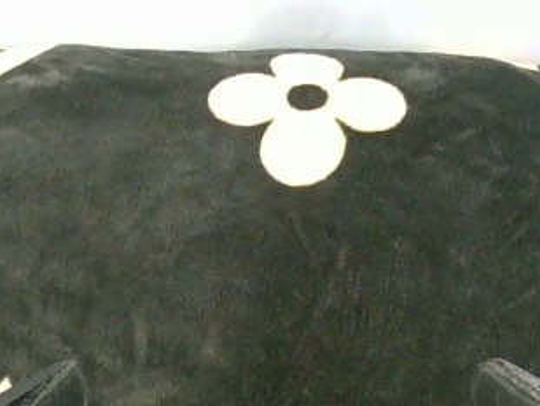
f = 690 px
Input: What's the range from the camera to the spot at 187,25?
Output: 55.2 centimetres.
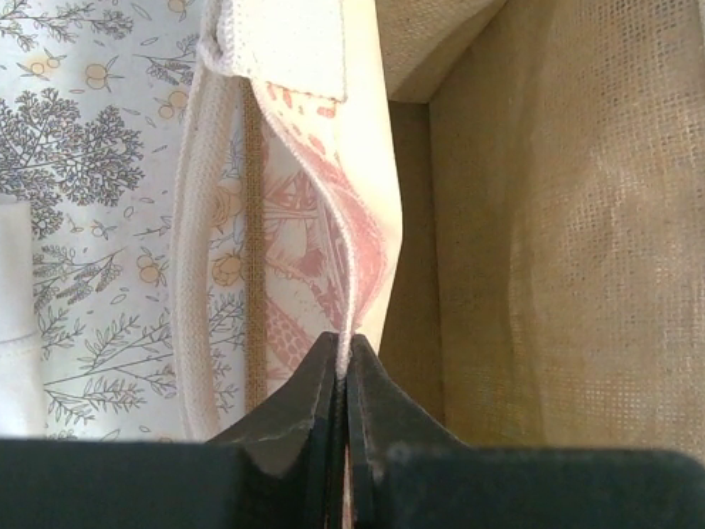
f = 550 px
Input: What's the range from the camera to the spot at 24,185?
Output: 30.0 centimetres.
